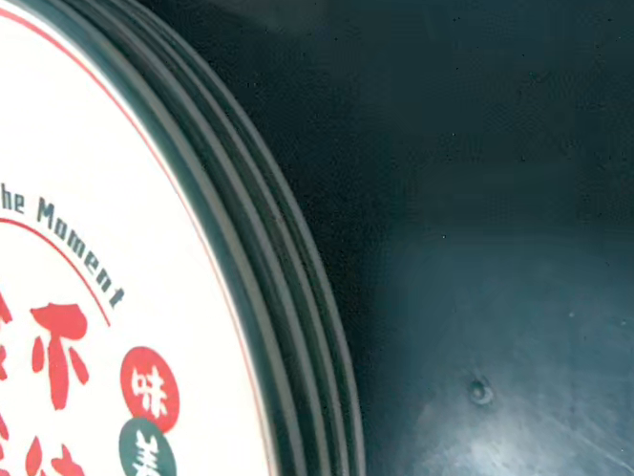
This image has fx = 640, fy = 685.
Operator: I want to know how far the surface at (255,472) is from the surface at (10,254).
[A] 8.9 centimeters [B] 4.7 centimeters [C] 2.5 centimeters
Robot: A
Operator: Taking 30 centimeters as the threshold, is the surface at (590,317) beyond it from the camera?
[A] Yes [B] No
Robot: B
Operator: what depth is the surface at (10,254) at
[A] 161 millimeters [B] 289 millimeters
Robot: A
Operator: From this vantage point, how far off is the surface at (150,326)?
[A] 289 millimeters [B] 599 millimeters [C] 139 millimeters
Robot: C
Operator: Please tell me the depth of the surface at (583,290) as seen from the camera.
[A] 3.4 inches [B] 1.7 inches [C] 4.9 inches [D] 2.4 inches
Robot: C
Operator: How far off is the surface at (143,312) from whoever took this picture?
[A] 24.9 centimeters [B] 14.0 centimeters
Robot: B
